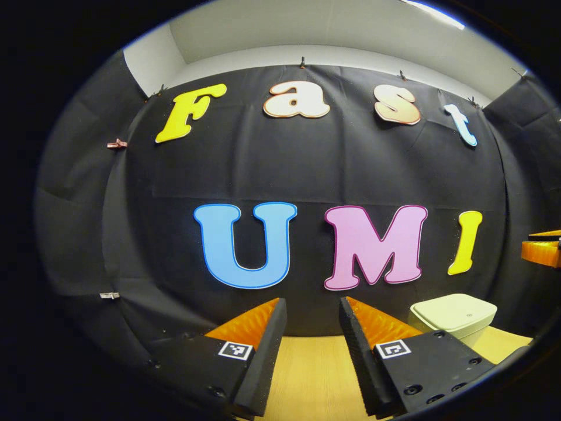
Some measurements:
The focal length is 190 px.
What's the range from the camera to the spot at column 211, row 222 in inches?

The camera is 22.7 inches from the spot at column 211, row 222.

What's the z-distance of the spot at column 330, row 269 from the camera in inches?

21.2 inches from the camera.

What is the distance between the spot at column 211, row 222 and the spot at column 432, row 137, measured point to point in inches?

approx 35.8 inches

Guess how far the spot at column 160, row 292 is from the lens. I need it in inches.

The camera is 23.1 inches from the spot at column 160, row 292.

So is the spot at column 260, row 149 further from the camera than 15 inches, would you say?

Yes

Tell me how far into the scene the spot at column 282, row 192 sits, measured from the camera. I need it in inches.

Approximately 22.3 inches.

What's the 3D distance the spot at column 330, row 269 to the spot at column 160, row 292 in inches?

Around 27.0 inches, point to point.

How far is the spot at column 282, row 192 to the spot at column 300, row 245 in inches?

Just about 7.5 inches.

